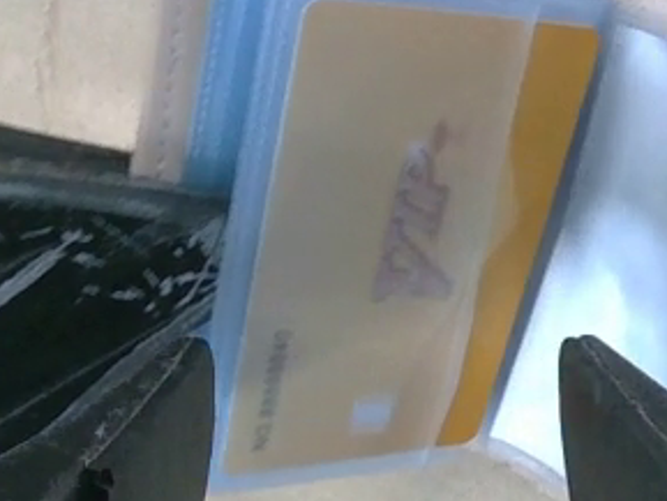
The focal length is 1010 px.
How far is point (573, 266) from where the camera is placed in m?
0.189

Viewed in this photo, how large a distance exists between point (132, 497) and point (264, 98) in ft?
0.210

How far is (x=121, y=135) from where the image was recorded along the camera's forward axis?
25.3 centimetres

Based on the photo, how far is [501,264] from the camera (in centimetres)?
18.2

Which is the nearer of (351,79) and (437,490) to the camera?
(351,79)

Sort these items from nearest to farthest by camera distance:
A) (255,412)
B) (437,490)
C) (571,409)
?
(571,409), (255,412), (437,490)

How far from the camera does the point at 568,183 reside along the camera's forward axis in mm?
183

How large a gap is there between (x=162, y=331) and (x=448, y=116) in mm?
57

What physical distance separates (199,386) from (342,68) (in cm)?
5.1

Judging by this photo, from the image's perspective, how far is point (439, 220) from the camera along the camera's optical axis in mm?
170

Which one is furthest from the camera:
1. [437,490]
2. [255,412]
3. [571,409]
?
[437,490]

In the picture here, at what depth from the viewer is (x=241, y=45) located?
0.146m

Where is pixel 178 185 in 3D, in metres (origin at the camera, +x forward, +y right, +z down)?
(0.154, -0.023, -0.010)

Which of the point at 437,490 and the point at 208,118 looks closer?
the point at 208,118

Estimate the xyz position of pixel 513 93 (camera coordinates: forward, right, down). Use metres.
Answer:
(0.165, 0.030, -0.026)

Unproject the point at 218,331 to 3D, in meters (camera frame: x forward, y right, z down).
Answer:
(0.161, -0.018, 0.013)

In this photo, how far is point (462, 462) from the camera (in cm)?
22.0

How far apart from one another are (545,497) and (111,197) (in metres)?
0.116

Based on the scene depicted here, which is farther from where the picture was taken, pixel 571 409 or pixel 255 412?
pixel 255 412

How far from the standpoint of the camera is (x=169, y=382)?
12.3 cm

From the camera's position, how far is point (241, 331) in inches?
6.36

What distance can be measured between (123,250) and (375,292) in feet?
0.142
